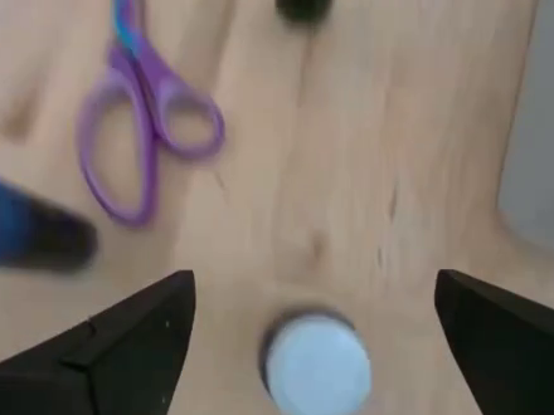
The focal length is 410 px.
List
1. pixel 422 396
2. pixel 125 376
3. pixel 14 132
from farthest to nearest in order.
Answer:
pixel 14 132 > pixel 422 396 > pixel 125 376

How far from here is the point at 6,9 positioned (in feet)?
0.794

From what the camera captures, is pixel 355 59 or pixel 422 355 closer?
pixel 422 355

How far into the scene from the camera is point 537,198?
6.84 inches

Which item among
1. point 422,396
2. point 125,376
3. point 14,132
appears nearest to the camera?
point 125,376

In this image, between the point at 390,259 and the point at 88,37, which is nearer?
the point at 390,259

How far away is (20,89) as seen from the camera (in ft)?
0.758

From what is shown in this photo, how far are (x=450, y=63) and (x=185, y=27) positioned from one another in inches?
6.05

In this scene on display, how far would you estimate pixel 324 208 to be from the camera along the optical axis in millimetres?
216

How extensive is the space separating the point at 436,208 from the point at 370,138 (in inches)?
2.00

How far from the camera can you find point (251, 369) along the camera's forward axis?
0.651 feet

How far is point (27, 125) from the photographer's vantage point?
226 mm

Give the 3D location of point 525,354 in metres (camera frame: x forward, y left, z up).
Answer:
(0.073, -0.045, -0.027)

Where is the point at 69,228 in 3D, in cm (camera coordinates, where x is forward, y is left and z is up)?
(18.4, 9.4, -0.9)

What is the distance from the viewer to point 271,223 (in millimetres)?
214

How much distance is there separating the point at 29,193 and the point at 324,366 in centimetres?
17.8

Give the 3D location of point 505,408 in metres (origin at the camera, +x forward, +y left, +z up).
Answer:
(0.079, -0.045, -0.040)

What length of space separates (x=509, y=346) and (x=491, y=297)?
0.011m

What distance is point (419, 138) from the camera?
224 mm

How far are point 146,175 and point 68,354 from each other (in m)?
0.157

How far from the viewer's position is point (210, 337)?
202mm

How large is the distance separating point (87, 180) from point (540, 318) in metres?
0.203

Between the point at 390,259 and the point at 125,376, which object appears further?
the point at 390,259
